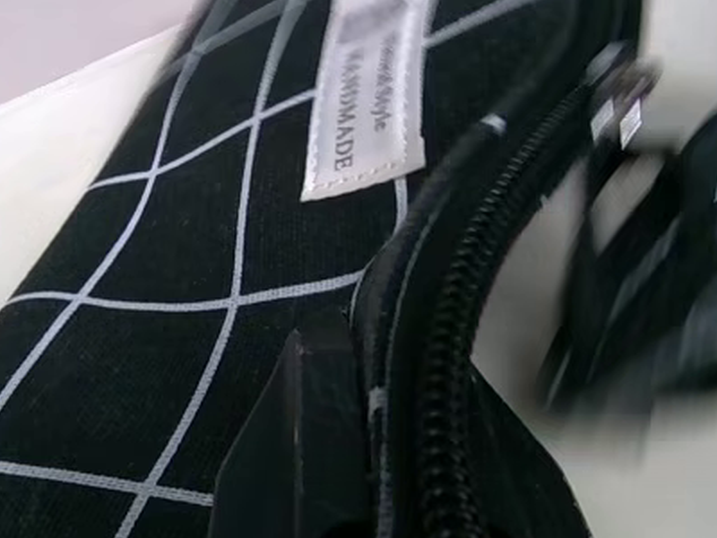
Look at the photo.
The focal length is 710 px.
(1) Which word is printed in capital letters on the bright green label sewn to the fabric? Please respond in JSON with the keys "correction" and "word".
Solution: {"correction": "The label is white, not bright green.", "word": "HANDMADE"}
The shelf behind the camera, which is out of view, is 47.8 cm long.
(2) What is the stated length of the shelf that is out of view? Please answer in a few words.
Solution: It is 47.8 cm.
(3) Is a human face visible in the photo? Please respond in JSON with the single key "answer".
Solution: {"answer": "no"}
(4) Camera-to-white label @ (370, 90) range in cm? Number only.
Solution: 13.6
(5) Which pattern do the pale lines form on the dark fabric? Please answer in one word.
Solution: Grid
